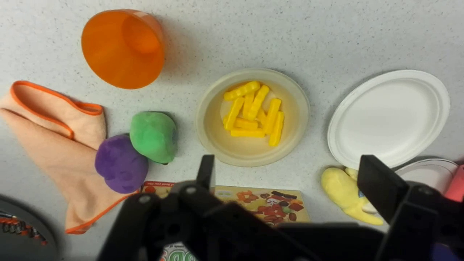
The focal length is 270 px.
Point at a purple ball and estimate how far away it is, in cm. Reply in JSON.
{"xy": [121, 164], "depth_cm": 36.6}
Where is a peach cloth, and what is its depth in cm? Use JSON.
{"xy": [57, 124], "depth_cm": 38.1}
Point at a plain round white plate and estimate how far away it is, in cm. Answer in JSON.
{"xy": [390, 116], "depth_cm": 40.8}
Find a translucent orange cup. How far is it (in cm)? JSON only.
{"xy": [123, 44], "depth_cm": 32.7}
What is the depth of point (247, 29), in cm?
33.2
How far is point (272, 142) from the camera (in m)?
0.398
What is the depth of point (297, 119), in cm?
36.8
